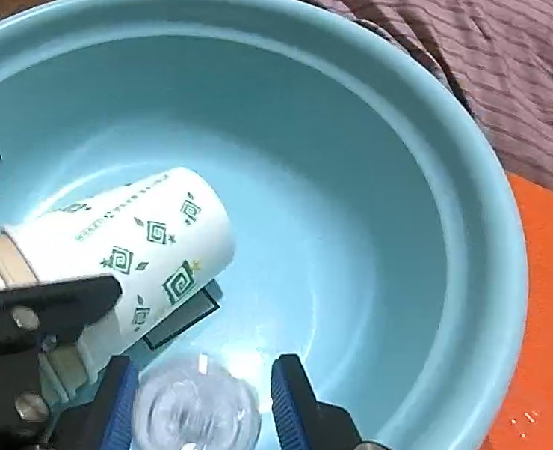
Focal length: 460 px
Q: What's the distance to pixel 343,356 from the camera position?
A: Depth: 19.6cm.
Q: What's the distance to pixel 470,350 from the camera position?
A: Depth: 11.8cm.
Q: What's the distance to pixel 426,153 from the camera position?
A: Depth: 18.4cm.
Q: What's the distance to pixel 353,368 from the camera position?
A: Depth: 18.6cm.
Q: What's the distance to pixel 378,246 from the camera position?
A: Depth: 20.7cm.
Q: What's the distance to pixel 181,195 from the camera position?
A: Depth: 17.6cm.
